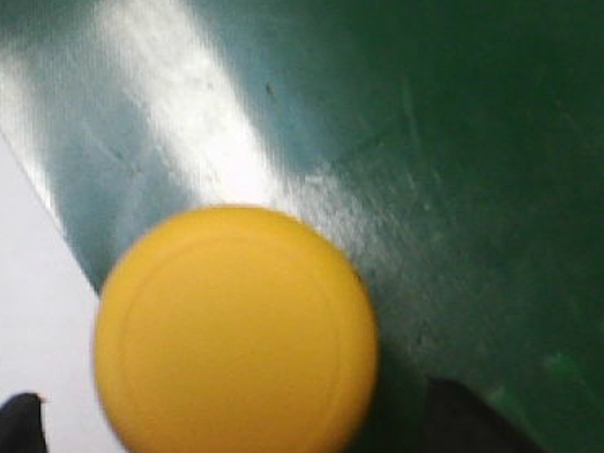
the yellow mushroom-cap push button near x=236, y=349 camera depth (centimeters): 11.2
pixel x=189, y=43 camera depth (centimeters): 18.5
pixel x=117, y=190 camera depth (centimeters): 18.1
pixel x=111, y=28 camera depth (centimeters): 18.5
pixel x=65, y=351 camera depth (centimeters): 24.9
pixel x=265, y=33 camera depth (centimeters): 18.6
